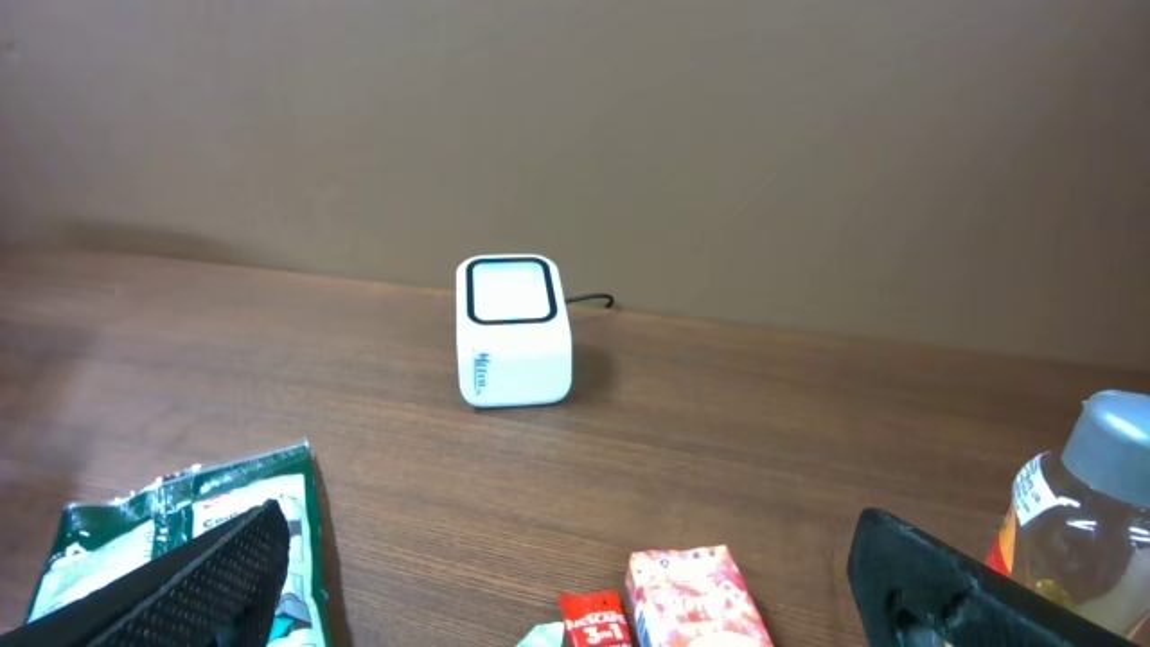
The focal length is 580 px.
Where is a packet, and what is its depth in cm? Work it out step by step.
Position in the image: (692, 604)
Endpoints: (629, 595), (748, 595)
Span in the image = 748 - 629 = 119 px
Real span ≈ 5.6 cm
Depth = focal length · real span / span in the image = 580 · 5.6 / 119 = 27.3 cm
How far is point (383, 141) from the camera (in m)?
0.63
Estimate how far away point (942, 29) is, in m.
0.48
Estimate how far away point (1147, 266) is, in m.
0.51
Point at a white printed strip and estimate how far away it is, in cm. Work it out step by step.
Position in the image: (1035, 500)
Endpoints: (1022, 468), (1039, 513)
Span in the image = √((1039 - 1022)² + (513 - 468)²) = 48 px
Real span ≈ 1.7 cm
Depth = focal length · real span / span in the image = 580 · 1.7 / 48 = 20.5 cm
